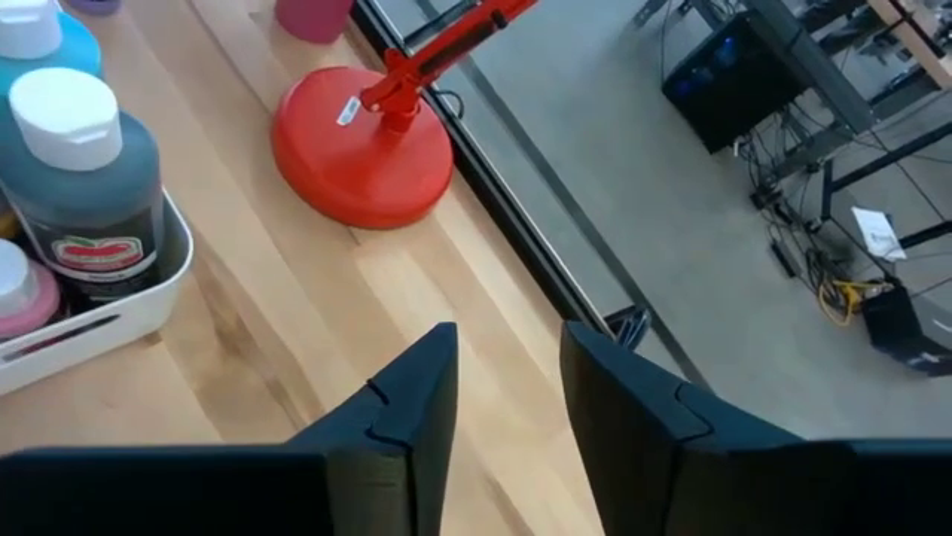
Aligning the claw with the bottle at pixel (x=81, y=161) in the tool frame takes 0.145 m to the left and 0.031 m up.
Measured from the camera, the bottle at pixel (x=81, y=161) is 0.163 m away.
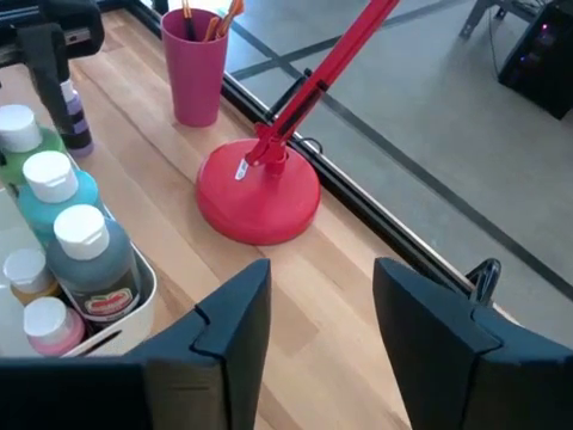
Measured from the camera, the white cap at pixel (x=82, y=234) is 0.225 m away.
